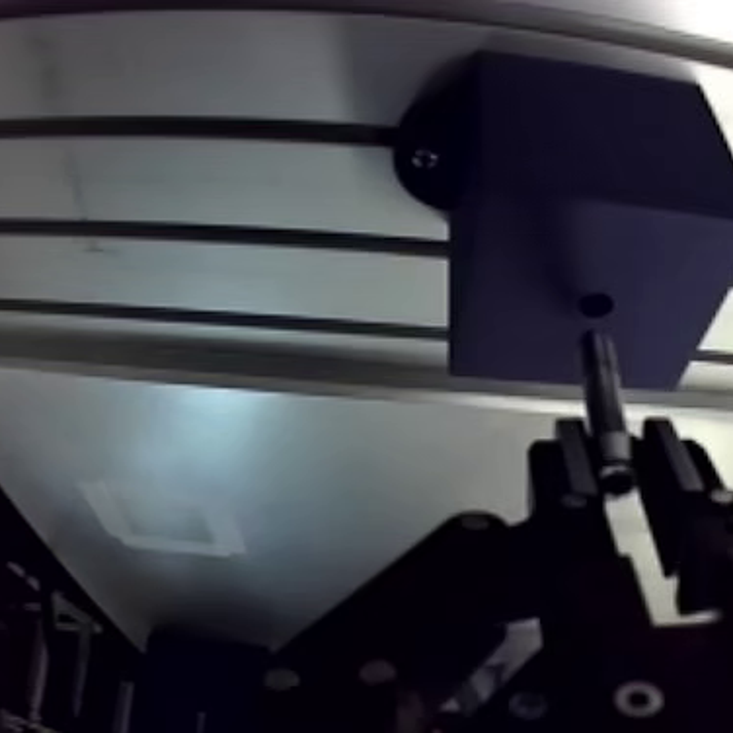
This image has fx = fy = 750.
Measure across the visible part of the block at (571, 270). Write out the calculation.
Real span ≈ 9.9 cm
Edge pixels: (563, 384), (586, 65)
Apparent span = √((586 − 563)² + (384 − 65)²) = 320 px
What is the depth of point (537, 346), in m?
0.22
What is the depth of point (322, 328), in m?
0.32
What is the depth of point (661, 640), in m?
0.10
